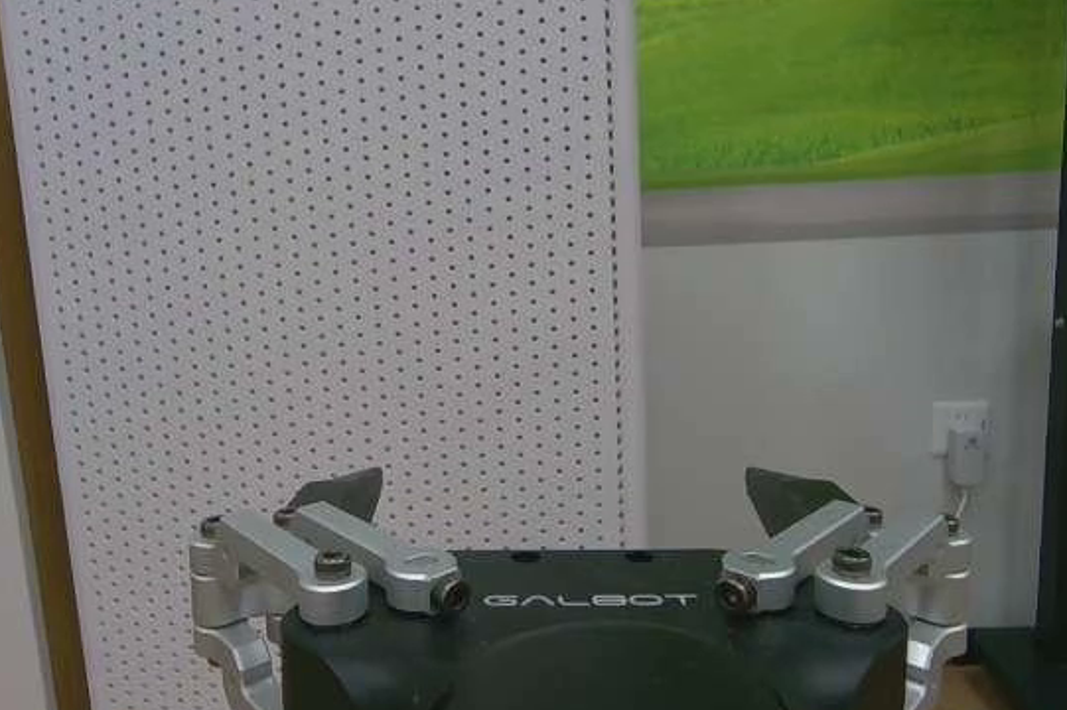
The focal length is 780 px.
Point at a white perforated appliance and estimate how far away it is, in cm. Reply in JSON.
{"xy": [322, 95], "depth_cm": 64.8}
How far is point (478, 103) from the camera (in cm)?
64.0
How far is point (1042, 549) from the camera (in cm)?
109.1
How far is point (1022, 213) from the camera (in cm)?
112.2
